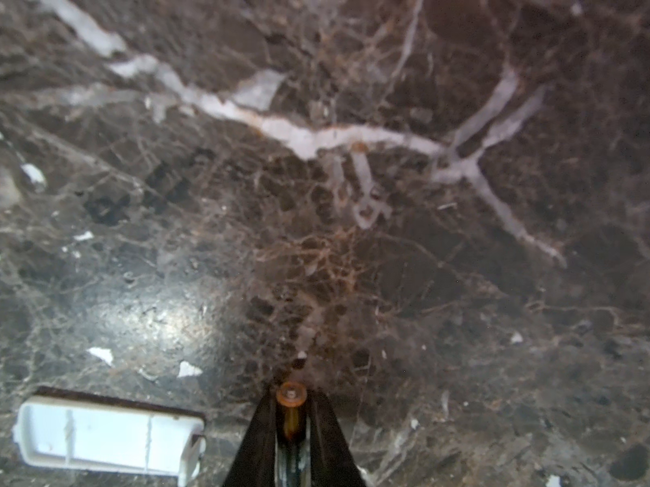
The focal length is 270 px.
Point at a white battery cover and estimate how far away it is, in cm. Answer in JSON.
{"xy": [107, 438], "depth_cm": 9.7}
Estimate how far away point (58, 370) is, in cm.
9.1
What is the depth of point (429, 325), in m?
0.091
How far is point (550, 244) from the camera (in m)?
0.084
